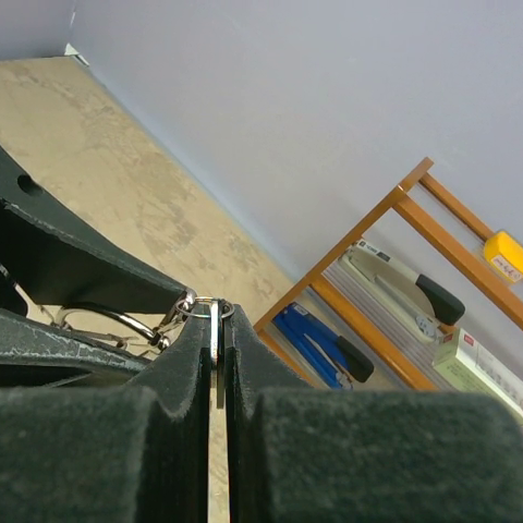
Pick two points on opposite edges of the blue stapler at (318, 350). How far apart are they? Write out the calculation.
Real size ≈ 5.5 cm
Endpoints: (308, 361), (335, 334)
Size in the image = sqrt((335 - 308)^2 + (361 - 334)^2) = 38 px
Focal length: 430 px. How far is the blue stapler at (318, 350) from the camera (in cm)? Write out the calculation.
Depth = focal length * real size / size in the image = 430 * 5.5 / 38 = 62.2 cm
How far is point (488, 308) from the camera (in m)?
0.577
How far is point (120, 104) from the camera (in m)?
0.792
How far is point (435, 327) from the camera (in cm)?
51.9
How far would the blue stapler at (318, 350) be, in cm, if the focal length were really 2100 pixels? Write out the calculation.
Depth = focal length * real size / size in the image = 2100 * 5.5 / 38 = 303.9 cm
